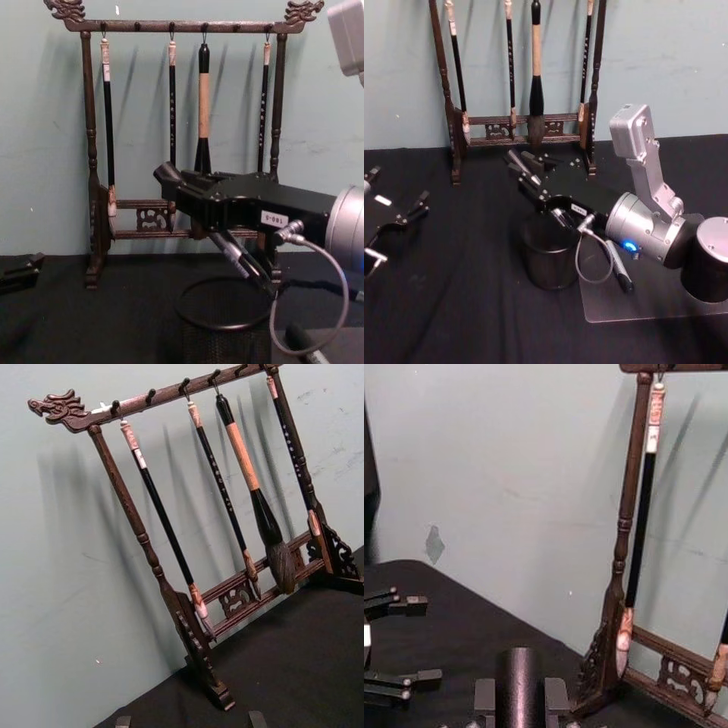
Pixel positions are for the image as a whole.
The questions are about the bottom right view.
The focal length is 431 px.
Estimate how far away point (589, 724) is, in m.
0.430
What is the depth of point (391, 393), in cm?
79.7
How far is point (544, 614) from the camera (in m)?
0.596
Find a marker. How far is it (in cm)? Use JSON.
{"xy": [520, 713], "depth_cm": 14.3}
